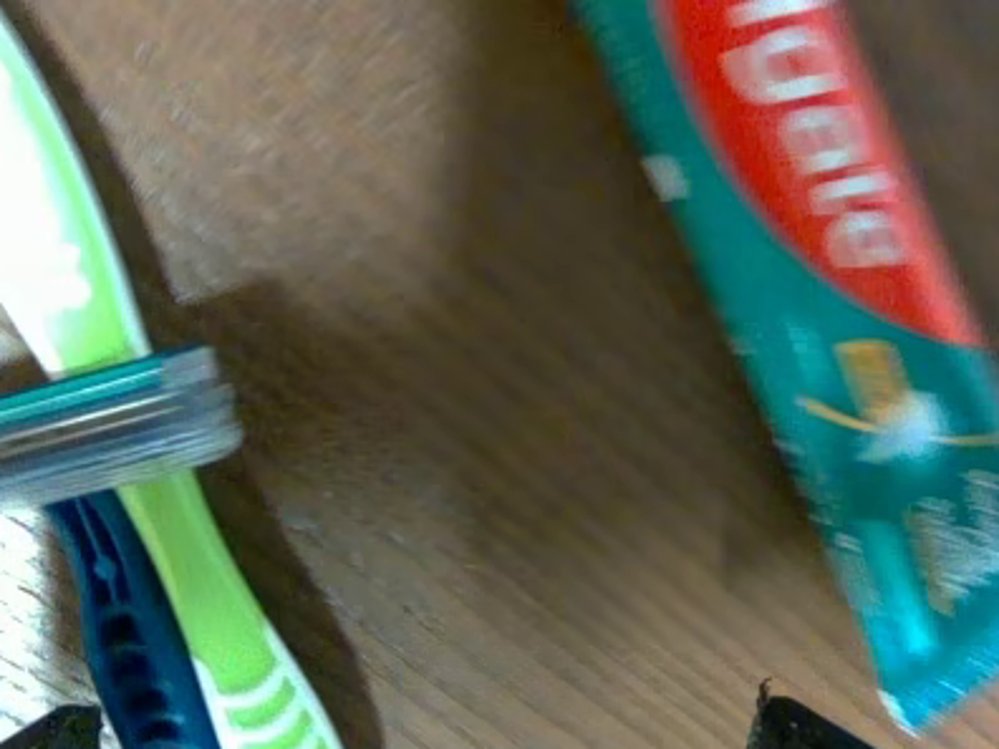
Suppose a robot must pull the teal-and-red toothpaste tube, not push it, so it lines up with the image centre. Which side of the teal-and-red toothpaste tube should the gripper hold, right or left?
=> Left.
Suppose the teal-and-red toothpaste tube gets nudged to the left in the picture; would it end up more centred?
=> Yes.
